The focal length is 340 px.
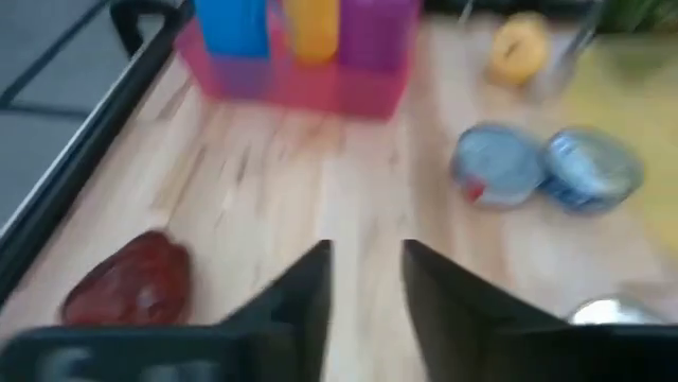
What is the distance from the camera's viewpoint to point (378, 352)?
0.25 metres

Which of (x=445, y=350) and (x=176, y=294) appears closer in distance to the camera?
(x=445, y=350)

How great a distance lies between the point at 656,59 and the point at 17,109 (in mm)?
2181

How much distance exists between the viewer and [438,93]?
1.418ft

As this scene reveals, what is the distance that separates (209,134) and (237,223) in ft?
0.40

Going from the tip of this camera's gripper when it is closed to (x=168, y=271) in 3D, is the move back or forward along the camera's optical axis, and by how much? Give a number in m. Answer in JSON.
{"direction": "forward", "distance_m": 0.130}

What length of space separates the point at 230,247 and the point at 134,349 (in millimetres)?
274

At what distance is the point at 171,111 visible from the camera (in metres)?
0.39

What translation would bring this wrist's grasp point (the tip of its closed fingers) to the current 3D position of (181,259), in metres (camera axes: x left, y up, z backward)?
(0.129, -0.029, -0.145)

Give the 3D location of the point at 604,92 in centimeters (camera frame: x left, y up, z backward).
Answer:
(-33.5, 12.9, -43.2)

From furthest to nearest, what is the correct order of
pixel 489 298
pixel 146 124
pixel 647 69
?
pixel 647 69 > pixel 146 124 > pixel 489 298

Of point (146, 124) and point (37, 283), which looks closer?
point (37, 283)

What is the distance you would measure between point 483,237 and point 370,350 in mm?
146

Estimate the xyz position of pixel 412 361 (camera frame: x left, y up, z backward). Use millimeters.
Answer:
(-52, -122, -250)

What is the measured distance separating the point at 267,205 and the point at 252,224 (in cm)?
2.4

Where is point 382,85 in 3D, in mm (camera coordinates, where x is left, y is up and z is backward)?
(-42, 109, -343)

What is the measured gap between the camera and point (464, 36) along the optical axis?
1.693 ft

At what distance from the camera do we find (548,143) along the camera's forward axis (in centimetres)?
34.5

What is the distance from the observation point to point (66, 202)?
310 mm

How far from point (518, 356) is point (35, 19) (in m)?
2.85

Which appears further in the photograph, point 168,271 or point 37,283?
point 37,283

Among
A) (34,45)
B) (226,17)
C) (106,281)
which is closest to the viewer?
(106,281)

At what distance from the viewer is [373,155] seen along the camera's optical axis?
1.203ft

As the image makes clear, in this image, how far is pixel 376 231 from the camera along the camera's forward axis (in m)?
0.31

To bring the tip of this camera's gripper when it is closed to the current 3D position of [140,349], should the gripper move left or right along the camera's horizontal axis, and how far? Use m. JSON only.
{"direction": "left", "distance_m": 0.031}

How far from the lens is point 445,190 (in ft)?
1.13

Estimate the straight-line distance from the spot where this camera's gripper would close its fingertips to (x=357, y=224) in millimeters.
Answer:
207
